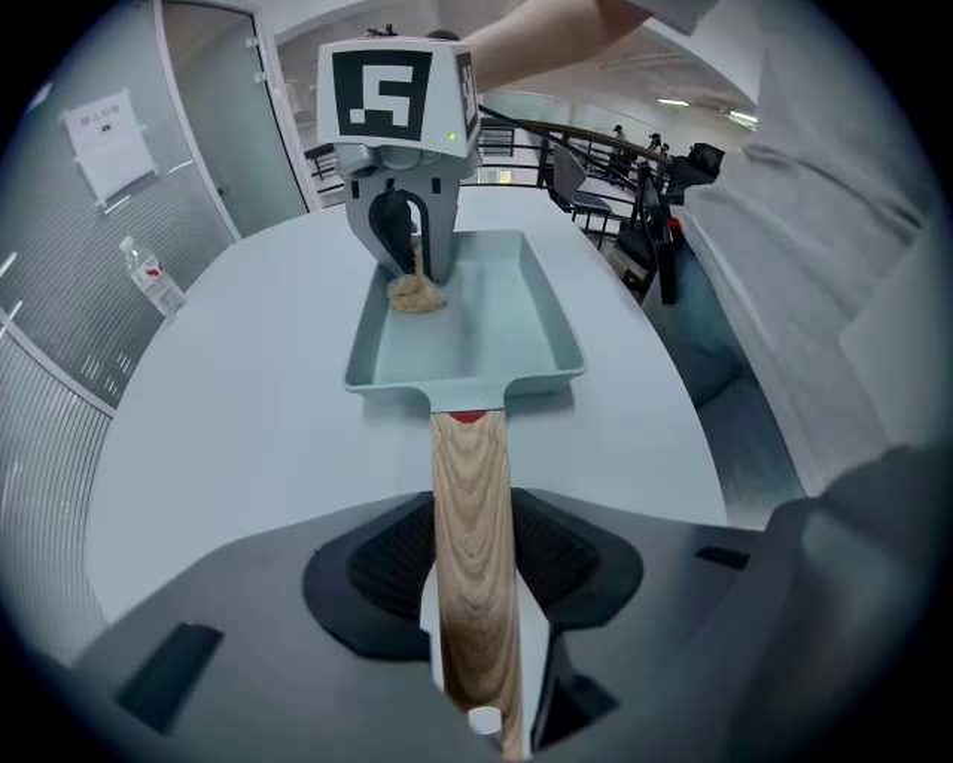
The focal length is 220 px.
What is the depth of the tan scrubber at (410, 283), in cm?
20.4
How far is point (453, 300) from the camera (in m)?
0.216
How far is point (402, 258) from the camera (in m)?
0.192
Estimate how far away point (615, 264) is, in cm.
126.9
